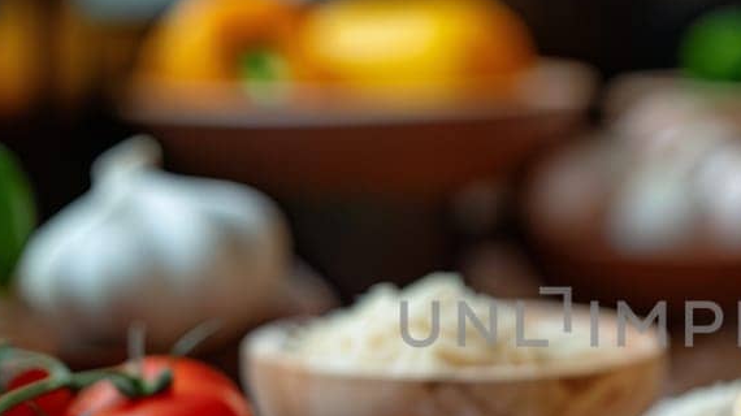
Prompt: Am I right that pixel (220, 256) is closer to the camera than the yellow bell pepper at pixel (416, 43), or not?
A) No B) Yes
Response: B

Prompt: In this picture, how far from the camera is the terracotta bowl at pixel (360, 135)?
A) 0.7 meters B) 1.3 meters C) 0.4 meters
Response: B

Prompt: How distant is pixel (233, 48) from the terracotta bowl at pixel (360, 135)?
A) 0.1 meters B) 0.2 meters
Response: A

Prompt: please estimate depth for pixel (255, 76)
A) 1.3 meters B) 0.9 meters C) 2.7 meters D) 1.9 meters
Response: A

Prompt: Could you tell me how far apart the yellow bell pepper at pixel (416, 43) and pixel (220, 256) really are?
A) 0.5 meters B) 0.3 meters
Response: B

